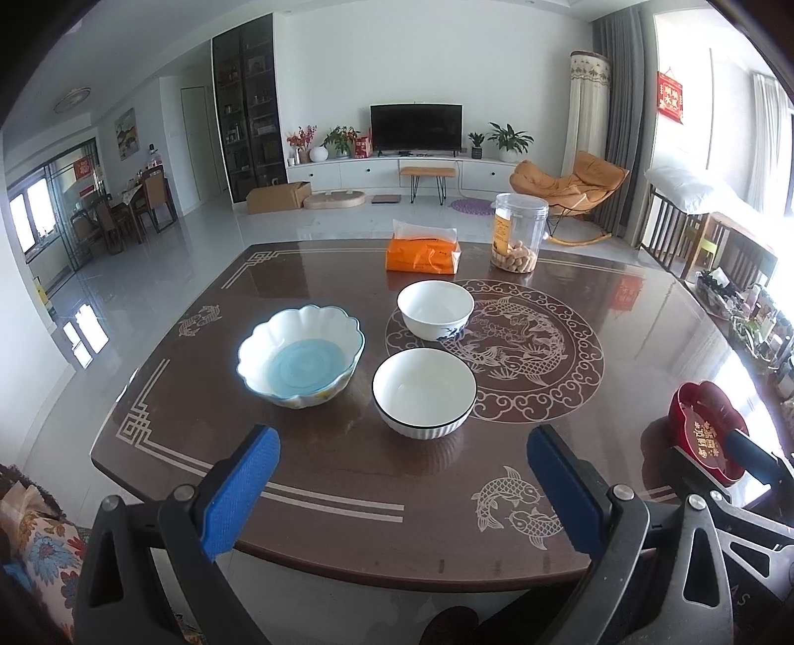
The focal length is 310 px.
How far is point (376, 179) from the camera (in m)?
2.653
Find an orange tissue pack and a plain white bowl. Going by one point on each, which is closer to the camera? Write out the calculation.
Orange tissue pack: pixel (417, 249), depth ≈ 59.6 cm
Plain white bowl: pixel (423, 390), depth ≈ 36.0 cm
Compare the depths: 36.0 < 59.6
Answer: plain white bowl
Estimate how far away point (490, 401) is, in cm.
37.8
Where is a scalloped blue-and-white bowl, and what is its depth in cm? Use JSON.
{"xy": [298, 359], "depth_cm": 42.9}
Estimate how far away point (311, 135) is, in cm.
251.7
